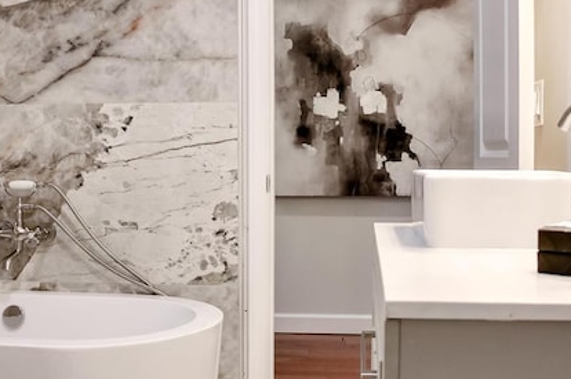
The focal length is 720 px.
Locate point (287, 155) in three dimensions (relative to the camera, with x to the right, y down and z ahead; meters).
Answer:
(0.01, -0.20, 4.12)

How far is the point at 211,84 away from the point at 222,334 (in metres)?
0.80

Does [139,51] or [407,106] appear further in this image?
[407,106]

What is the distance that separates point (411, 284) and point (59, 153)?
177cm

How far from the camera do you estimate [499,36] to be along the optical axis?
7.07 feet

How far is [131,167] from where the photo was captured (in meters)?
2.31

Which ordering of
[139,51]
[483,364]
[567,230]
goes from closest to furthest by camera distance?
[483,364], [567,230], [139,51]

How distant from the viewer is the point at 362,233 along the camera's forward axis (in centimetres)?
419

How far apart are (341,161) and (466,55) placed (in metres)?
0.91

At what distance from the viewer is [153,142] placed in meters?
2.30

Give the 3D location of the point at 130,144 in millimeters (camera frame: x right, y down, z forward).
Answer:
(-501, -147, 2306)

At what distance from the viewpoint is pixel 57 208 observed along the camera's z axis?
2.34 m

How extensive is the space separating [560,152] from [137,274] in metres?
1.32

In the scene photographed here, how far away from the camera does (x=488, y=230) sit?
3.79 ft

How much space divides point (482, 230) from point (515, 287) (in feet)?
1.16

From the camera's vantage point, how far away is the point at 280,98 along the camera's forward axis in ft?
13.5

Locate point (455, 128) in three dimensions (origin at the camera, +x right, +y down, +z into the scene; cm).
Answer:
(94, -34, 406)

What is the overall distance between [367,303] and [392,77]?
4.27 feet

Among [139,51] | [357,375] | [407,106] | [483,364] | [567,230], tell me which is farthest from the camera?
[407,106]

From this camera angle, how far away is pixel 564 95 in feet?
6.03

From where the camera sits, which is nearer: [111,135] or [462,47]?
[111,135]

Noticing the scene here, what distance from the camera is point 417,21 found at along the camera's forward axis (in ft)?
13.3

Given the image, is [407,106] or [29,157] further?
[407,106]
